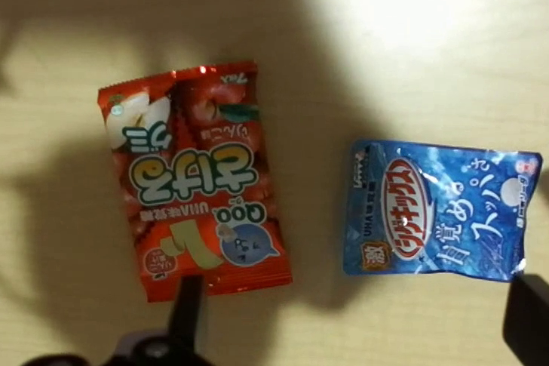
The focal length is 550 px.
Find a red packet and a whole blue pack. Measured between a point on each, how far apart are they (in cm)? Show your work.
Red packet: at (194, 184), depth ≈ 34.5 cm
Whole blue pack: at (441, 211), depth ≈ 35.4 cm
Gap in the image plane ≈ 15.8 cm
Depth gap = 35.4 - 34.5 = 0.9 cm
Distance = sqrt(gap in the image plane^2 + depth gap^2) = sqrt(15.8^2 + 0.9^2) = 15.8 cm
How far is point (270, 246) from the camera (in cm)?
35.9
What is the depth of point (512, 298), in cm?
15.8
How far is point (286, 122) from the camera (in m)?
0.348
